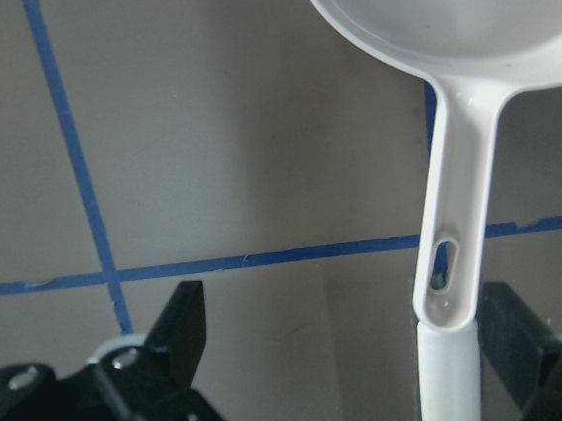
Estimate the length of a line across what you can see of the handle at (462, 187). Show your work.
True size ≈ 13.3 cm
Edges: (447, 330), (474, 82)
Size in pixels = √((474 − 447)² + (330 − 82)²) = 249 px
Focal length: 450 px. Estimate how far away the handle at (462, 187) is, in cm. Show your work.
Depth = focal length × true size ÷ size in pixels = 450 × 13.3 ÷ 249 = 24.0 cm
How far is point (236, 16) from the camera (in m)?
0.27
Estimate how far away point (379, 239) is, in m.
0.31
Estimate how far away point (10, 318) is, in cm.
32.0
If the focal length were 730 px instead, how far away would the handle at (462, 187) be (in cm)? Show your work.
Depth = focal length × true size ÷ size in pixels = 730 × 13.3 ÷ 249 = 39.0 cm
